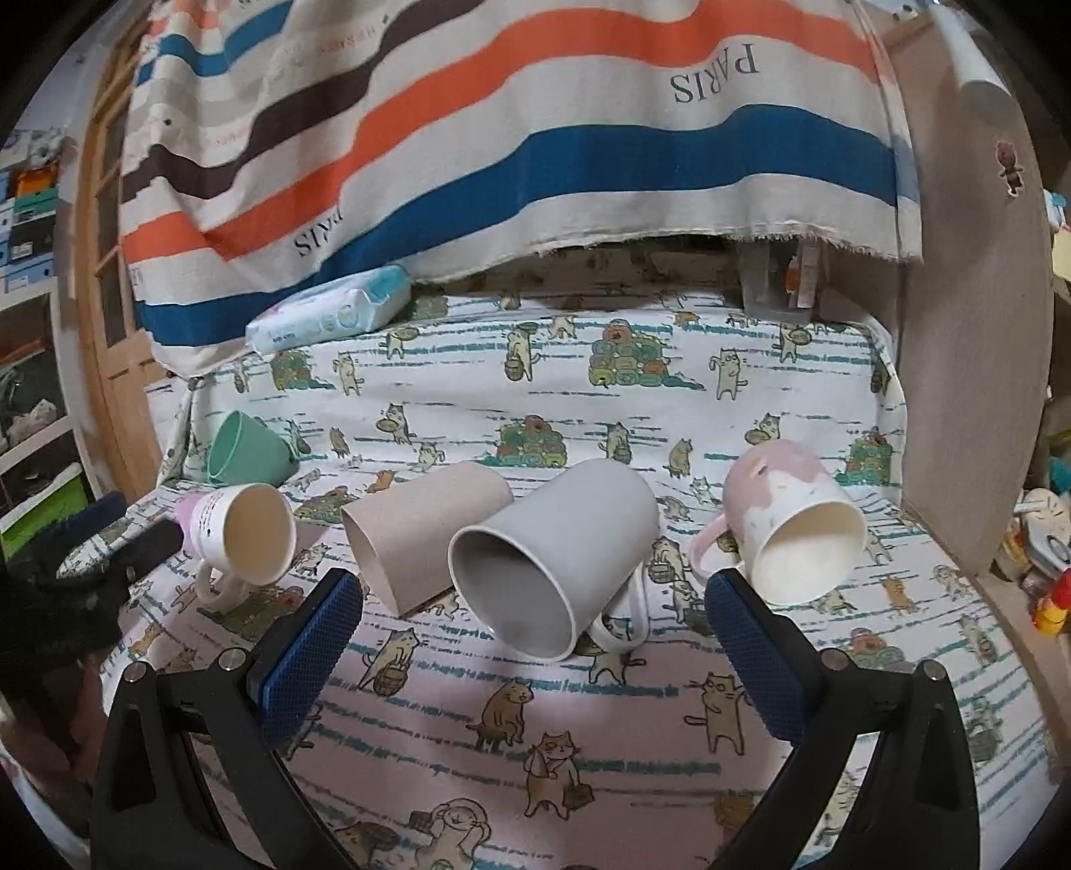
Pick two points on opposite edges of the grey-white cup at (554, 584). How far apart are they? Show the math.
True span ~ 12.4 cm
Edge pixels: (484, 624), (659, 525)
Span in pixels = sqrt((659 - 484)**2 + (624 - 525)**2) = 201 px
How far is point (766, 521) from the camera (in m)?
0.208
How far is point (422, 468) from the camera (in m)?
0.438
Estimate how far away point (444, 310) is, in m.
0.477
